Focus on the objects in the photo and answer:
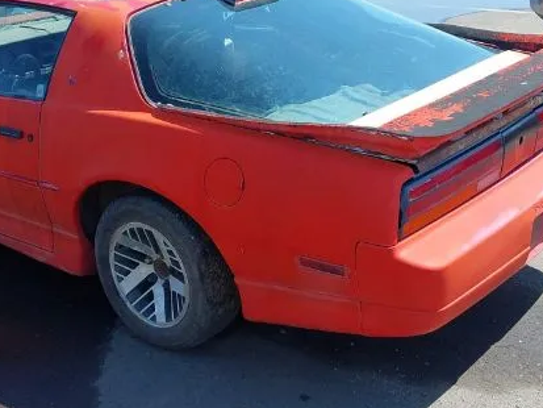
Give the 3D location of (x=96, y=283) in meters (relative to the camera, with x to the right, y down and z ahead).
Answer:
(-0.88, 0.40, 4.31)

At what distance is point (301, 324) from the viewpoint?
3.24m

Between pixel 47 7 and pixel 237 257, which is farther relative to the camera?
pixel 47 7

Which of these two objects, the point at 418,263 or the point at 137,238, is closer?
the point at 418,263

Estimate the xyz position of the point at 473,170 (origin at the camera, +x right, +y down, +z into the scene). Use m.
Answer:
(0.74, -0.12, 3.26)

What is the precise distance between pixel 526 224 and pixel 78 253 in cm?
186

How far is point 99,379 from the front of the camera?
3.50 metres

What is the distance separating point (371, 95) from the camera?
3.50m

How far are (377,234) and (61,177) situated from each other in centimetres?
145

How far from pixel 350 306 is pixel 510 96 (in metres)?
1.02

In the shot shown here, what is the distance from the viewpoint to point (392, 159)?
2.91m

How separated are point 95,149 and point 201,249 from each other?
0.61 metres

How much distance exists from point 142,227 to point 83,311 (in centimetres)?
78

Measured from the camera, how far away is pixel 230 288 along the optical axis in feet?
11.4

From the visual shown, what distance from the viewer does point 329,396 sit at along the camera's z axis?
11.1ft

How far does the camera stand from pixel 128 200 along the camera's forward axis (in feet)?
11.4

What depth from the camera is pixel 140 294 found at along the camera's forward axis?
368 cm

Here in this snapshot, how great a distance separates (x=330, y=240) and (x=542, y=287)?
5.14 ft

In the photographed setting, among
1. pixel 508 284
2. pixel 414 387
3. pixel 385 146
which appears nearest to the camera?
pixel 385 146

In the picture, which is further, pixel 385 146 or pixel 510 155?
pixel 510 155

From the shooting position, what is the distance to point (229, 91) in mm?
3377

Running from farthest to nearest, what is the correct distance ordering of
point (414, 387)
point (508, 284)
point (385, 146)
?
point (508, 284) > point (414, 387) > point (385, 146)

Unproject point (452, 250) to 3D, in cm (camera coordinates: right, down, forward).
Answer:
(61, 16, 301)
